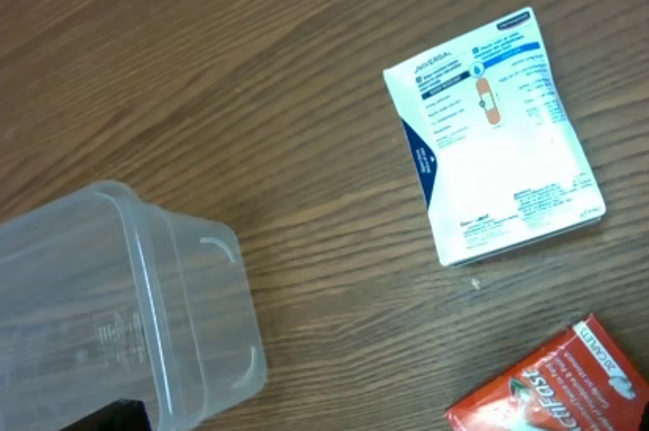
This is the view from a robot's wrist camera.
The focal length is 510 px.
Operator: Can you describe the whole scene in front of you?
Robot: I'm looking down at a brown surface with a wood grain. A clear plastic container is on the left, a mostly white box with a plaster pictured on it is at the upper right, and a red medicine box is at the lower right. Dark parts, probably of my gripper, show at the bottom edge.
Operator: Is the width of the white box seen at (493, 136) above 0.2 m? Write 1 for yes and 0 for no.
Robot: 0
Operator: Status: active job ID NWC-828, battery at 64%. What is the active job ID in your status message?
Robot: The active job ID is NWC-828.
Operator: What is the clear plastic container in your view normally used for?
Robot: Storing or holding things.
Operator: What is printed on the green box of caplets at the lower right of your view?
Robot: That caplet box is red, not green.
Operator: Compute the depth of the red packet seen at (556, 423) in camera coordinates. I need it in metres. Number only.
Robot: 0.235
